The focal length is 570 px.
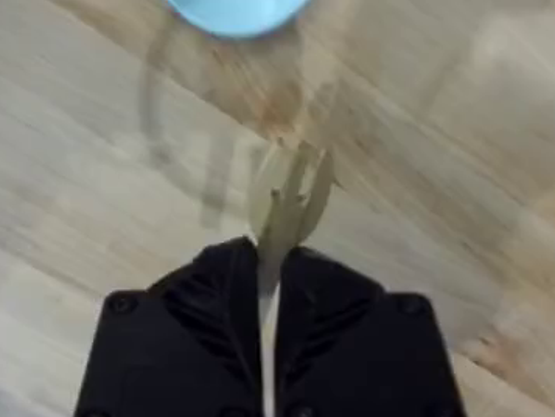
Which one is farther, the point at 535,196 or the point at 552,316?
the point at 552,316

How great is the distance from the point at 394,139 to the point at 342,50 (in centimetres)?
5.2

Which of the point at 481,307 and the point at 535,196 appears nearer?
the point at 535,196

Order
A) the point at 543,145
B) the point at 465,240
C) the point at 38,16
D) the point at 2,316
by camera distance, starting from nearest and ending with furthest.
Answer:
the point at 38,16 → the point at 543,145 → the point at 465,240 → the point at 2,316

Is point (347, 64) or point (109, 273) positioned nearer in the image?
point (347, 64)

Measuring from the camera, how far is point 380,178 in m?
0.298

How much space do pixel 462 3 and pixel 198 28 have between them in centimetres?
12.3

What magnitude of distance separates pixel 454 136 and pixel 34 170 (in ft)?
0.716

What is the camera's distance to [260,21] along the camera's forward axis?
260 millimetres

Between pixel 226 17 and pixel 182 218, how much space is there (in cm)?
10.8

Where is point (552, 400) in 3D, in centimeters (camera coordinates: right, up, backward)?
(16.8, -11.8, -35.1)

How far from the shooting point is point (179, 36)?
272mm

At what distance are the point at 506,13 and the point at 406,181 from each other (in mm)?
90

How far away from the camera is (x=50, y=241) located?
1.033 feet

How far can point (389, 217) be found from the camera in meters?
0.306

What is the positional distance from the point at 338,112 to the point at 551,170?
11.4cm

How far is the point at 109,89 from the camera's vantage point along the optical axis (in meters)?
0.282

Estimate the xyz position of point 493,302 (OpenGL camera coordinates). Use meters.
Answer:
(0.122, -0.054, -0.325)

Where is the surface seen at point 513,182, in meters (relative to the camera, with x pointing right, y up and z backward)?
(0.122, 0.013, -0.298)

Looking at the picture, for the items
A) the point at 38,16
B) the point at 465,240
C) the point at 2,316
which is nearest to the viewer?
the point at 38,16

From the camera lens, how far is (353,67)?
27.7 centimetres

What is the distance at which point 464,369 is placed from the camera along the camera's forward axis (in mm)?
342

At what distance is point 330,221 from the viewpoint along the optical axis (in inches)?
12.11
